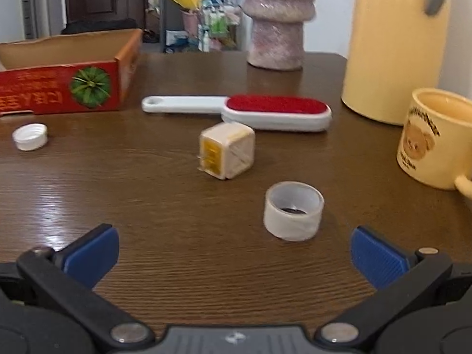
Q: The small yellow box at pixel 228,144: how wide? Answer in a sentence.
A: The breadth of the small yellow box at pixel 228,144 is about 2.1 inches.
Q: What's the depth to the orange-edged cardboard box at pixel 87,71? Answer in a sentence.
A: Seen from the camera, the orange-edged cardboard box at pixel 87,71 lies at a depth of 16.8 inches.
